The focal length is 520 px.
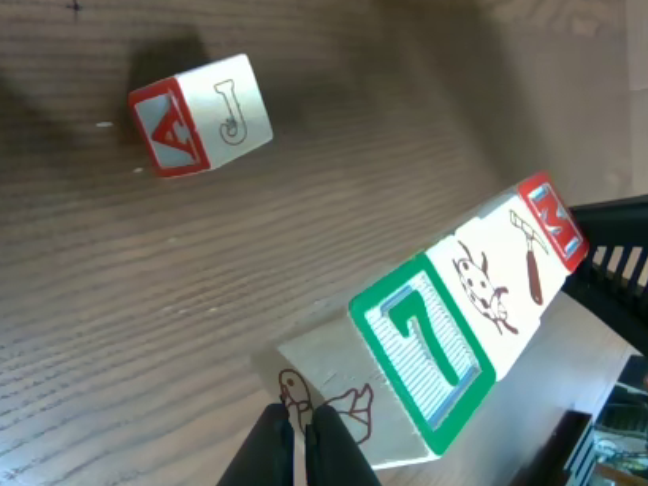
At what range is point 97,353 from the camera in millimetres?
160

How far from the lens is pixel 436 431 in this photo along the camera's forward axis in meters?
0.08

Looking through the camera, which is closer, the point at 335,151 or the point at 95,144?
the point at 95,144

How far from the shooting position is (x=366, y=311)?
0.09 meters

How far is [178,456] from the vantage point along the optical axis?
0.603 feet

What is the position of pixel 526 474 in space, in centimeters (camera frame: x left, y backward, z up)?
(-18.3, -46.8, -20.9)

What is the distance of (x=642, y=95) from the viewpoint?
77.9cm

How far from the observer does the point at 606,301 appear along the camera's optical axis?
0.577 ft

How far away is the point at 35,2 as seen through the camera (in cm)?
14.5

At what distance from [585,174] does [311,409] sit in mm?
605

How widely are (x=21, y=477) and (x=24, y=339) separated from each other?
0.04m

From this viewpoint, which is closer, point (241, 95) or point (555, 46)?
point (241, 95)

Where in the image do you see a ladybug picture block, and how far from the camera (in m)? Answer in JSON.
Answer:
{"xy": [485, 280], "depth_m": 0.110}

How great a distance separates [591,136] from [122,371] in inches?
24.54

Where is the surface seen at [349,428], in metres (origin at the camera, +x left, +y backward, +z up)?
(-0.004, -0.086, -0.031)

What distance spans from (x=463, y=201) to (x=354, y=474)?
31.5 centimetres

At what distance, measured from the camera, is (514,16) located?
1.410ft
